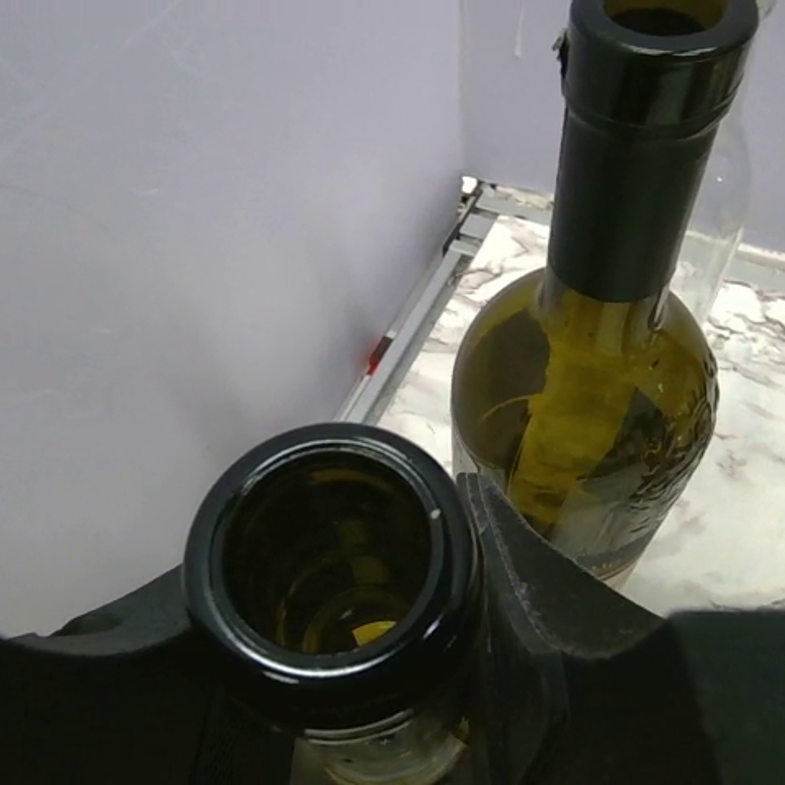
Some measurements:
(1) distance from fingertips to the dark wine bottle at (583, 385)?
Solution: 56 millimeters
